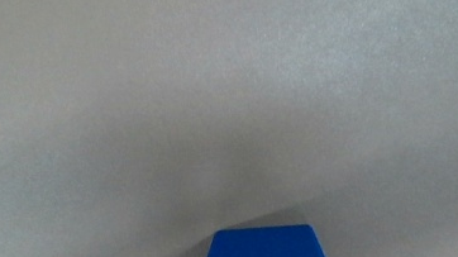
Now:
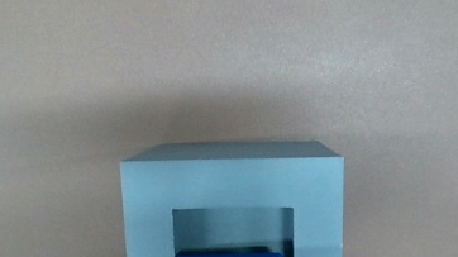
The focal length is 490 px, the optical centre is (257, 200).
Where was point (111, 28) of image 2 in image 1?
out of view
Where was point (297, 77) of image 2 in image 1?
out of view
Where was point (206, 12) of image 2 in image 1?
out of view
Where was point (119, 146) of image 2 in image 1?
out of view
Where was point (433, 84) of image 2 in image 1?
out of view
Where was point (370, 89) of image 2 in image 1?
out of view
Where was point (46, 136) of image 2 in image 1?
out of view
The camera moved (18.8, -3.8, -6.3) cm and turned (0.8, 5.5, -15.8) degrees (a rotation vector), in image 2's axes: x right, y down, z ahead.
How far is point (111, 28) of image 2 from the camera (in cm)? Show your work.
Same point in image 1: out of view, so can't triangulate
Depth: about 26.4 cm
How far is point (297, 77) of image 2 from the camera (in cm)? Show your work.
Same point in image 1: out of view, so can't triangulate
Depth: about 26.8 cm
